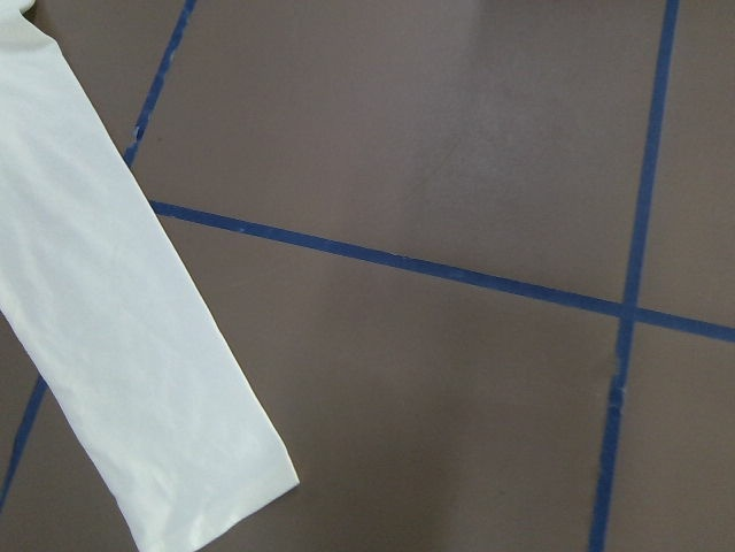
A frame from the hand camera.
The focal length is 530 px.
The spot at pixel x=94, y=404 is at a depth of 39.0 centimetres.
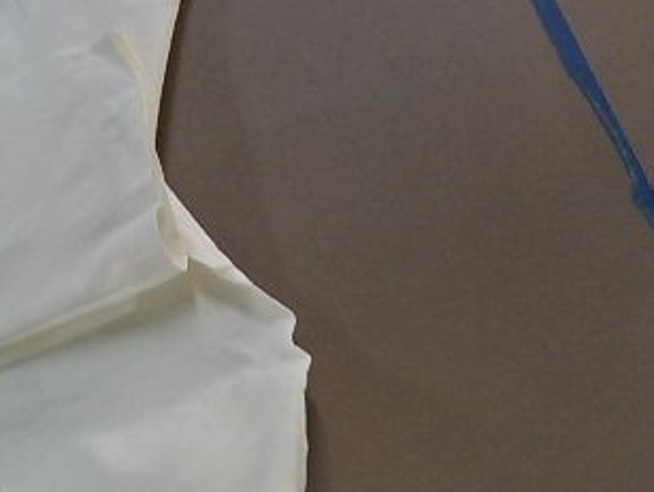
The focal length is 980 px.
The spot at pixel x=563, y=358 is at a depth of 41.9 centimetres.
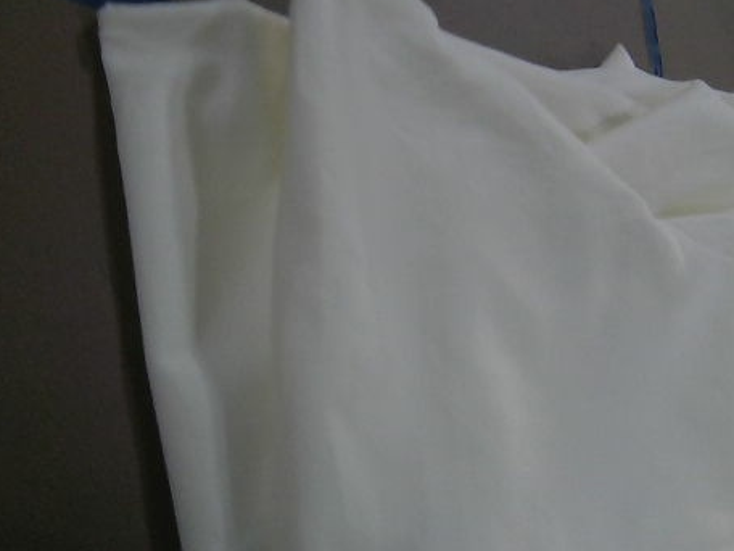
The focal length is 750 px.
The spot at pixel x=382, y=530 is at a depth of 19.2 centimetres.
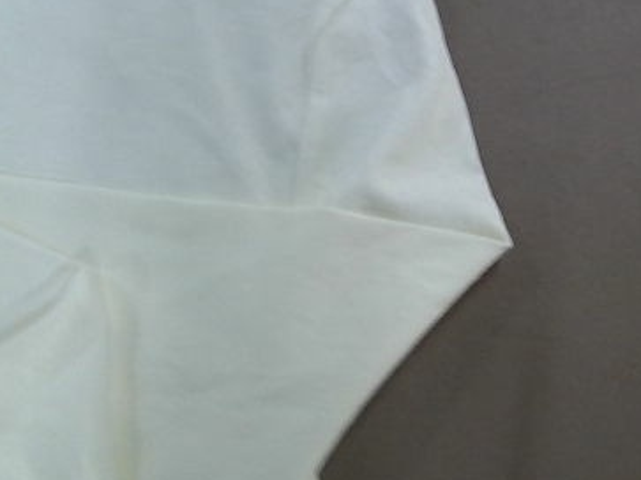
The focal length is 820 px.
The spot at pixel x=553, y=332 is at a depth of 32.6 centimetres.
